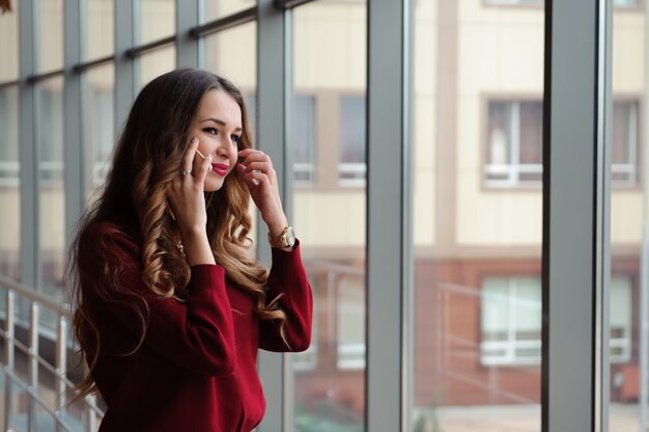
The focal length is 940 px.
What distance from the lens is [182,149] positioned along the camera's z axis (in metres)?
1.53

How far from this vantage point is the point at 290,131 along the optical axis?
347 cm

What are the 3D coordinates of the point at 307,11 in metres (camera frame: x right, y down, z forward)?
(-0.12, -1.46, 6.76)

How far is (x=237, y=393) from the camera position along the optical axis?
1544 millimetres

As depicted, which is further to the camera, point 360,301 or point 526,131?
point 526,131

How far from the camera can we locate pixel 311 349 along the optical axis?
570 centimetres

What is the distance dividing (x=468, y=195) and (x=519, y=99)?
2958mm

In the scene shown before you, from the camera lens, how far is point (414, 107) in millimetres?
2812

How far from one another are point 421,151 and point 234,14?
23.6 feet

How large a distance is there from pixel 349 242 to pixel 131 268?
6.67 m

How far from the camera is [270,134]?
3428 mm

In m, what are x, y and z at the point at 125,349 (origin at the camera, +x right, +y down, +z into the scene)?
(-0.31, 0.21, 1.48)

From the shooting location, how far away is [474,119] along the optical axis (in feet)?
42.0

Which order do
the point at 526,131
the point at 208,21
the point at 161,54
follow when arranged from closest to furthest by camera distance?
the point at 208,21 → the point at 161,54 → the point at 526,131

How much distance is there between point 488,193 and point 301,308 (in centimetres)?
1408

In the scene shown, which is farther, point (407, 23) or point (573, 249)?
point (407, 23)

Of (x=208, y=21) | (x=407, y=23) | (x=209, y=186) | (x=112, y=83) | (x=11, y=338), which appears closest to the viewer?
(x=209, y=186)

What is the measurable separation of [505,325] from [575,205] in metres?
10.9

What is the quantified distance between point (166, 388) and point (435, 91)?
10.5m

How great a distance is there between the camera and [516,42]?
1368cm

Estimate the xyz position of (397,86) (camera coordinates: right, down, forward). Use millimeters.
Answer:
(210, -372, 2719)

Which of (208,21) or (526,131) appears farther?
(526,131)

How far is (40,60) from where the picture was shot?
7.30 meters
